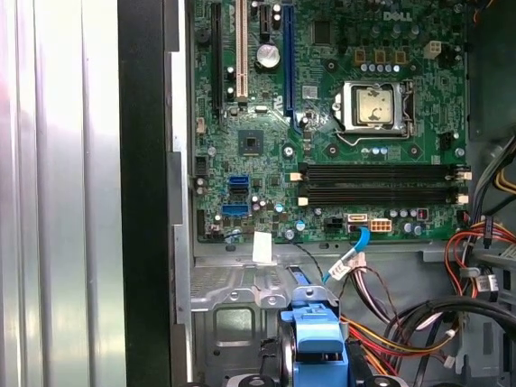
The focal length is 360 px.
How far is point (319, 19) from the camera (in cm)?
31.3
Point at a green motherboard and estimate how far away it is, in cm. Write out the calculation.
Position in the image: (329, 128)
Endpoints: (195, 121), (466, 119)
Size in pixels = √((466 − 195)² + (121 − 119)²) = 271 px
Physical size ≈ 24.4 cm
Depth = focal length × physical size ÷ size in pixels = 360 × 24.4 ÷ 271 = 32.4 cm
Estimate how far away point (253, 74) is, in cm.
30.8
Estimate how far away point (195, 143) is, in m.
0.304
